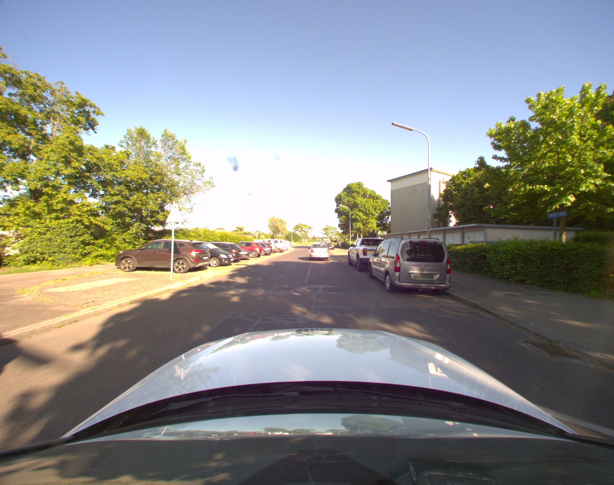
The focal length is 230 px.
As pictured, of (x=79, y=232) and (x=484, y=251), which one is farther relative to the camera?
(x=79, y=232)

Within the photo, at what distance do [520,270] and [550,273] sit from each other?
3.24ft

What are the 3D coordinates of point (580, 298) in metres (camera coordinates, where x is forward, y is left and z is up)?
(5.82, -6.81, -1.42)

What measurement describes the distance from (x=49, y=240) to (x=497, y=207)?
21.9 m

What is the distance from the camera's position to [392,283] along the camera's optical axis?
7.17 meters

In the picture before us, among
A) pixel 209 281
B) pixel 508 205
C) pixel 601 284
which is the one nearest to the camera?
pixel 601 284

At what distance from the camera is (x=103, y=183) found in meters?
15.0

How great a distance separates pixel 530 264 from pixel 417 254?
3.98 metres

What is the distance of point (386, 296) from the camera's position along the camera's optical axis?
689 centimetres

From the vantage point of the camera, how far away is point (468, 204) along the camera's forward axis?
32.3m

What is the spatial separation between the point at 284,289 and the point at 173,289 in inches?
148

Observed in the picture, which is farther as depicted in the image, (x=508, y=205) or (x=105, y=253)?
(x=105, y=253)

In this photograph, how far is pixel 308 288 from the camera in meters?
7.70

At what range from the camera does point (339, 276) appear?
10738mm

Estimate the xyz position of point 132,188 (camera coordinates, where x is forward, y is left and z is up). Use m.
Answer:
(16.37, 12.77, 3.69)

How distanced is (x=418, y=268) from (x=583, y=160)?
6413mm

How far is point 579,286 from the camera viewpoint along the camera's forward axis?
6221 mm

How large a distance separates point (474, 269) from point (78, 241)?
19.7 metres

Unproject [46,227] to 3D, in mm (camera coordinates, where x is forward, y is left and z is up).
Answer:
(11086, 12787, 626)

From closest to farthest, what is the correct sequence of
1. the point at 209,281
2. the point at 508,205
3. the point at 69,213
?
the point at 209,281, the point at 508,205, the point at 69,213

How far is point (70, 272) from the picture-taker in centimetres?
1023

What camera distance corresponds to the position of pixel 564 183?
28.4 ft

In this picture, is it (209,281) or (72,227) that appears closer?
(209,281)
